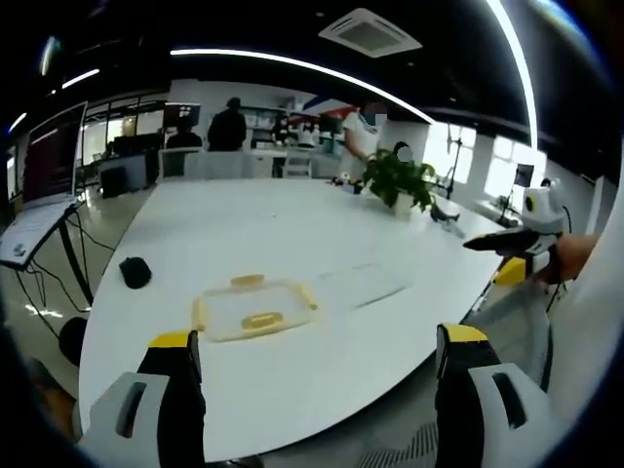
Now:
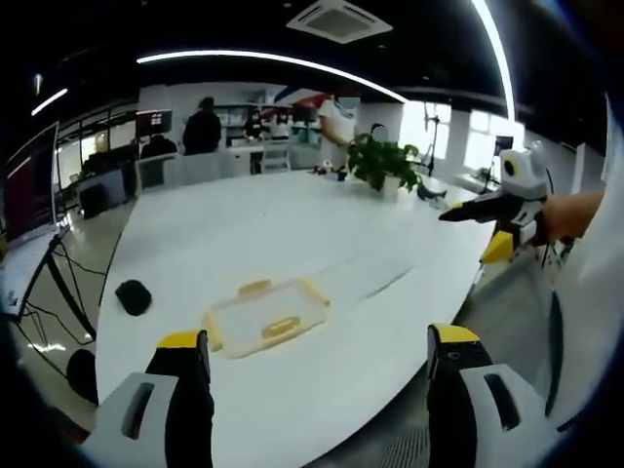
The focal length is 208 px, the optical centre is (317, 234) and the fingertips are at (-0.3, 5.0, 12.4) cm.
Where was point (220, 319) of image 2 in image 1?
[209, 305]
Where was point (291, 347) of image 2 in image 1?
[269, 341]
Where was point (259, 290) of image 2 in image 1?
[251, 284]
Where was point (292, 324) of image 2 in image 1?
[274, 319]
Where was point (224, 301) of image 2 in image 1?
[216, 290]
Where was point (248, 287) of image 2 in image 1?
[240, 279]
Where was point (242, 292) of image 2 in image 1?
[234, 284]
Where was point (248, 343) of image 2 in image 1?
[229, 331]
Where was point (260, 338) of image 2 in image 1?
[240, 327]
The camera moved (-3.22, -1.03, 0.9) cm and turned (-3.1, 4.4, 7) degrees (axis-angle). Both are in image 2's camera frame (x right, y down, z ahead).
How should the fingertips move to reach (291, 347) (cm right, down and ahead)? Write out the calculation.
In image 1: (269, 341)
Lens distortion: noticeable, but triangulation still works here
With the camera's turn undone = (269, 341) rotated by (3.1, -4.4, -7) degrees = (266, 335)
Parallax in x = 266 - 291 = -25 px
Pixels from centre = 266 - 317 = -51 px
Depth = (focal length * move right - pixels from centre * move ahead) / parallax = (208 * (-3.22) - (-51) * 0.9) / (-25) = (-669.76 - (-45.9)) / (-25) = -623.86 / (-25) = 25.0 cm
Right of the camera ~ -3.5 cm
Down from the camera ~ 15.3 cm
From the fingertips = (right, down, depth) - fingertips = (-3.5, 15.3, 25.0) - (-0.3, 5.0, 12.4) = (-3.2, 10.3, 12.6) cm
Would the fingertips close on that exact spot? no
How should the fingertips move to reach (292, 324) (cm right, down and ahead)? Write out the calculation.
In image 1: (274, 319)
Lens distortion: small
With the camera's turn undone = (274, 319) rotated by (3.1, -4.4, -7) degrees = (268, 313)
Parallax in x = 268 - 292 = -24 px
Pixels from centre = 268 - 317 = -49 px
Depth = (focal length * move right - pixels from centre * move ahead) / parallax = (208 * (-3.22) - (-49) * 0.9) / (-24) = (-669.76 - (-44.1)) / (-24) = -625.66 / (-24) = 26.1 cm
Right of the camera ~ -3.3 cm
Down from the camera ~ 12.1 cm
From the fingertips = (right, down, depth) - fingertips = (-3.3, 12.1, 26.1) - (-0.3, 5.0, 12.4) = (-3.0, 7.1, 13.7) cm
Would the fingertips close on that exact spot? no
